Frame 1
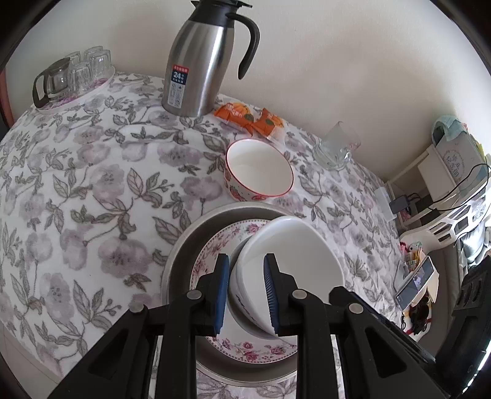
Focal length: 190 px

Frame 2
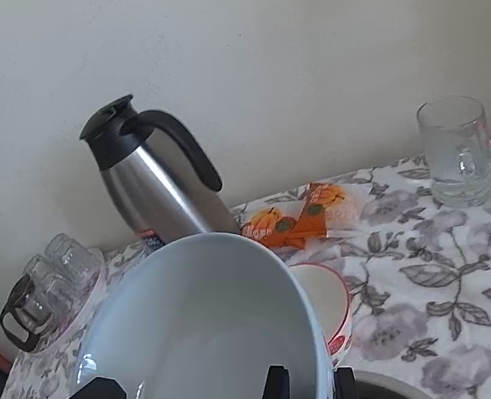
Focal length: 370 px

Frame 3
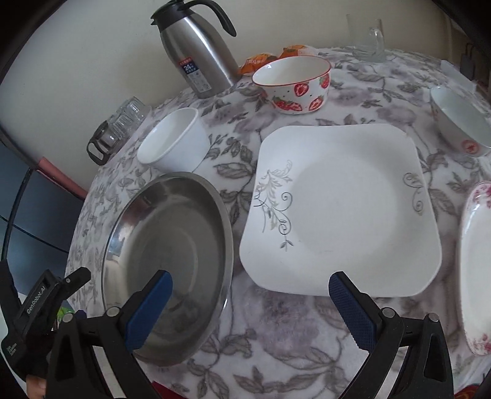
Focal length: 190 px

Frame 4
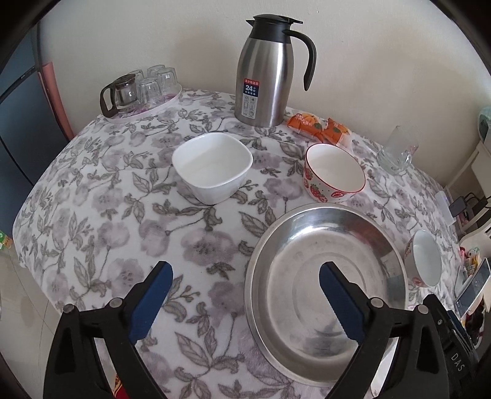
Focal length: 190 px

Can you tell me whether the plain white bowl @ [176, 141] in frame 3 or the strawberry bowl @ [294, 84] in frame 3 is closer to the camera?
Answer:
the strawberry bowl
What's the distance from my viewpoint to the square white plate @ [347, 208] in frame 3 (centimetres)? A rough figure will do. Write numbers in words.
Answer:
fifteen centimetres
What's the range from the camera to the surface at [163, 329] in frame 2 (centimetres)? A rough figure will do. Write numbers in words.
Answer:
fifteen centimetres
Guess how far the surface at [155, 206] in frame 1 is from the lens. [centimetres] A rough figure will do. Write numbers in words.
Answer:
twenty-five centimetres
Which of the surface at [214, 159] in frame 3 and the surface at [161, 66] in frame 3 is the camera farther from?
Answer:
the surface at [161, 66] in frame 3
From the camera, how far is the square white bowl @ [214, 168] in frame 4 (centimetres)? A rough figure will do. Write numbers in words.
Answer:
thirty-two centimetres
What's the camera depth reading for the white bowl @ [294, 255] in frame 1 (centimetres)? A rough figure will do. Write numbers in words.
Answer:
eighteen centimetres
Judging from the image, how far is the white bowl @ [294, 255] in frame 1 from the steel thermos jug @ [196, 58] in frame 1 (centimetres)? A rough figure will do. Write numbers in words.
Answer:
thirty-five centimetres
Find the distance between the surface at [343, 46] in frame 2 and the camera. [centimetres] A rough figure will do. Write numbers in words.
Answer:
forty-seven centimetres
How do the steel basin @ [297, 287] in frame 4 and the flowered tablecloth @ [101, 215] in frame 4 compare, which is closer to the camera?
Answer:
the steel basin
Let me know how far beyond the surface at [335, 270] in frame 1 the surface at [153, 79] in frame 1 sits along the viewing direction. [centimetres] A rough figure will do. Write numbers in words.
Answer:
twenty-one centimetres
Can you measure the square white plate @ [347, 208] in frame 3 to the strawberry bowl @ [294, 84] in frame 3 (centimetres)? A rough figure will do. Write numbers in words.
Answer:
fifteen centimetres
